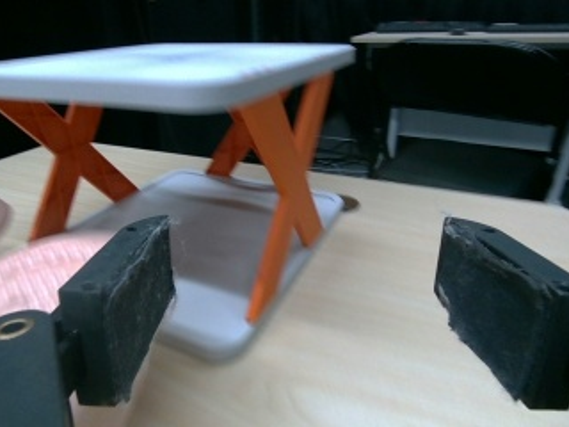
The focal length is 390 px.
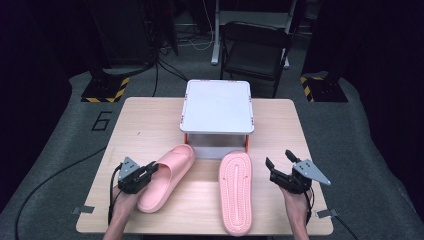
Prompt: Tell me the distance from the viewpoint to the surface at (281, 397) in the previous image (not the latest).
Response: 0.226 m, roughly.

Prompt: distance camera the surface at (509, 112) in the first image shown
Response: I'd say 0.927 m.

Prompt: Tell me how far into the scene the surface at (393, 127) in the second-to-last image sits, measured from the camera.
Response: Its depth is about 2.000 m.

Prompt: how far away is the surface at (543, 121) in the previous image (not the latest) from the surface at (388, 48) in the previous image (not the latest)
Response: I get 0.392 m.

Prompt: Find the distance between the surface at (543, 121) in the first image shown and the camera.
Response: Looks like 0.905 m.

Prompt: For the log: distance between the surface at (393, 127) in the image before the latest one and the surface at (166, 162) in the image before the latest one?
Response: Looks like 1.637 m.

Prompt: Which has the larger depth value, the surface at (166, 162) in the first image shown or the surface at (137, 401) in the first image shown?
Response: The surface at (166, 162) in the first image shown is deeper.

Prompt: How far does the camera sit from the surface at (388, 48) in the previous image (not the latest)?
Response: I'd say 0.939 m.

